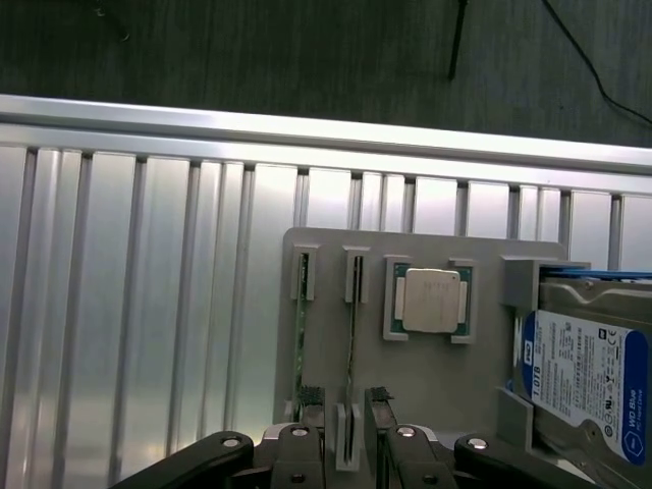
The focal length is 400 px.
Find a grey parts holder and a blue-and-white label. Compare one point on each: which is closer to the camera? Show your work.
Grey parts holder: at (442, 382), depth ~ 28.6 cm
Blue-and-white label: at (585, 367), depth ~ 20.9 cm
Compare the depths: 20.9 < 28.6
Closer to the camera: blue-and-white label
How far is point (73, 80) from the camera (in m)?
1.110
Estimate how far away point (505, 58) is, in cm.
118.8
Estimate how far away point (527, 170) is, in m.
0.301
